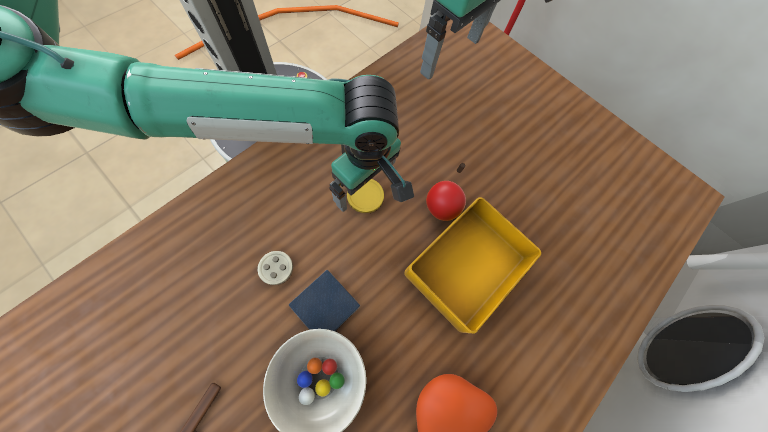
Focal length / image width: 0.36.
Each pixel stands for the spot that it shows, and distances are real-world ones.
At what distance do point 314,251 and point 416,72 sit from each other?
49.5 centimetres

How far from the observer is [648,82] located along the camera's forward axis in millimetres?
1158

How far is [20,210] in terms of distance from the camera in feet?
4.318

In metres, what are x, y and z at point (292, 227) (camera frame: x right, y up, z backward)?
(-0.175, -0.022, -0.572)

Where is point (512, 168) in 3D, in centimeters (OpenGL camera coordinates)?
(28.3, 10.5, -65.8)

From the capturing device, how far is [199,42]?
5.513 ft

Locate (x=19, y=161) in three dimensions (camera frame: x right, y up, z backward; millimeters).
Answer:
(-1697, 254, -1390)

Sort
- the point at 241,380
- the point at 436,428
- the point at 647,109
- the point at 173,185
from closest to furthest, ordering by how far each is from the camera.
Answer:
the point at 436,428 < the point at 241,380 < the point at 647,109 < the point at 173,185

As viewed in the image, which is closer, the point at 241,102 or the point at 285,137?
the point at 241,102

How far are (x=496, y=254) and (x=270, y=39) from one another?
6.073 ft

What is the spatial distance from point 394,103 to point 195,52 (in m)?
1.875

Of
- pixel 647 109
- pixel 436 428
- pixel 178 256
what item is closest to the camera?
pixel 436 428

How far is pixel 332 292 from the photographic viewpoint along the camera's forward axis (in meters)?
0.532

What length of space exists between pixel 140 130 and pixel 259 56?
3.049ft

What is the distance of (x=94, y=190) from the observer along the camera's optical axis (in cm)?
137.3

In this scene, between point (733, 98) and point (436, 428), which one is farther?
point (733, 98)

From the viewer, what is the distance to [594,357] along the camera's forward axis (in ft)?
1.764

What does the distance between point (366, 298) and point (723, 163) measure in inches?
59.83

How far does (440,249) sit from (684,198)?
58.0cm

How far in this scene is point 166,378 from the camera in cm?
47.3

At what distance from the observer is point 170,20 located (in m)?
1.747

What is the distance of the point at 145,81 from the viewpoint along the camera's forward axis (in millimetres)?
297

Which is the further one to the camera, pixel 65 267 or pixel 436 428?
pixel 65 267
